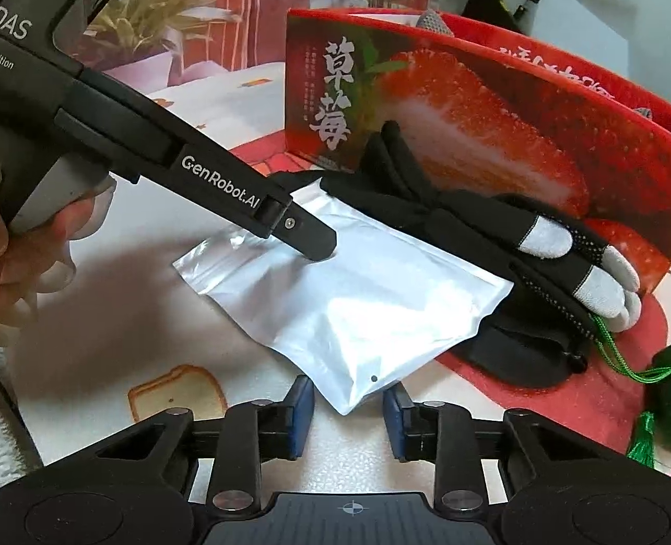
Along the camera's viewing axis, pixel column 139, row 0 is 37.5cm out.
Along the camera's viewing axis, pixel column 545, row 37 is 70.1cm out.
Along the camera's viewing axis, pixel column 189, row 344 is 18.7cm out.
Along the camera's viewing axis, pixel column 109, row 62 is 40.1cm out.
